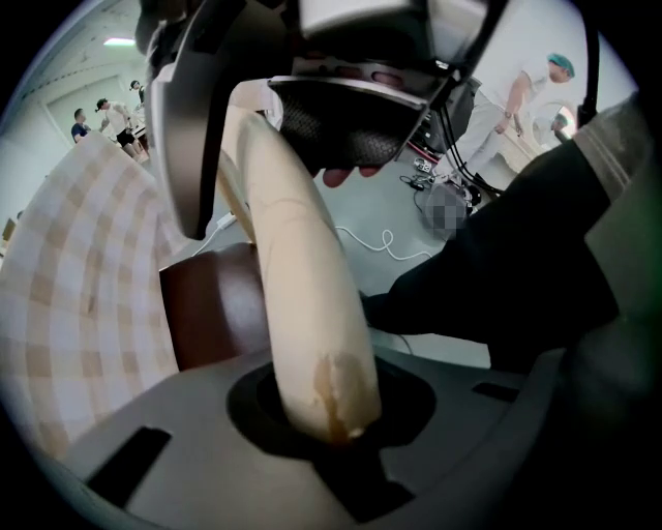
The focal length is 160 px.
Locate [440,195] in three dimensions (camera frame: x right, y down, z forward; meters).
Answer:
(0.878, -0.542, 1.016)

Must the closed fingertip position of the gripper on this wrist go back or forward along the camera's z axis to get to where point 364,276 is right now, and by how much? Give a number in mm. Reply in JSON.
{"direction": "forward", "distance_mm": 663}

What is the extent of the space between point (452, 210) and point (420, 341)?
1.00 metres

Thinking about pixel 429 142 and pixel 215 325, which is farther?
pixel 429 142

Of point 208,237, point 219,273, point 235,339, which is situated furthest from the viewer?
point 208,237

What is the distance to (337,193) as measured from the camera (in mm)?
999

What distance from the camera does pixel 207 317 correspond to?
0.26 metres

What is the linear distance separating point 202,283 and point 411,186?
1432mm

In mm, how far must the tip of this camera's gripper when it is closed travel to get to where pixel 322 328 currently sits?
62

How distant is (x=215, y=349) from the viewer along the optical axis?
0.23 m

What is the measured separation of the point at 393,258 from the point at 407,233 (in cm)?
22.4

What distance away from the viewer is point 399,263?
0.83 m

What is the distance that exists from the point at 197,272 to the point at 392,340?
867mm

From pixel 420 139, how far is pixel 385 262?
1.51 metres

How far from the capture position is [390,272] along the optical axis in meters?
0.80

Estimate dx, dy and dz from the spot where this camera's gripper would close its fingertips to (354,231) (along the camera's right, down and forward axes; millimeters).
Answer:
(141, -241, 769)

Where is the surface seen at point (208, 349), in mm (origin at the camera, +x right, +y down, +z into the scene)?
(-228, 163, 232)

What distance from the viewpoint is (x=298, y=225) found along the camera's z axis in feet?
0.23

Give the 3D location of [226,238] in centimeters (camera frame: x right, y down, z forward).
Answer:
(-58.5, -14.5, 79.5)

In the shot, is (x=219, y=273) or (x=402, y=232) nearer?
(x=219, y=273)

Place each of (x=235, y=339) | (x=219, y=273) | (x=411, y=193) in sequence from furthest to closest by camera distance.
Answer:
(x=411, y=193) > (x=219, y=273) > (x=235, y=339)

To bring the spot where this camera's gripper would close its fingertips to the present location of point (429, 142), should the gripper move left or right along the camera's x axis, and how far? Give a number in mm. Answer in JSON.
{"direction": "right", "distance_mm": 1032}

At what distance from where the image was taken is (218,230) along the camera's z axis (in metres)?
0.81

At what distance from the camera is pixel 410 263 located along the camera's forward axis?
832 millimetres

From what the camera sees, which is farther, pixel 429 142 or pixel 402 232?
pixel 429 142

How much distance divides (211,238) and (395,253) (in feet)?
3.53

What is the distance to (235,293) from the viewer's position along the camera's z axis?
0.28m
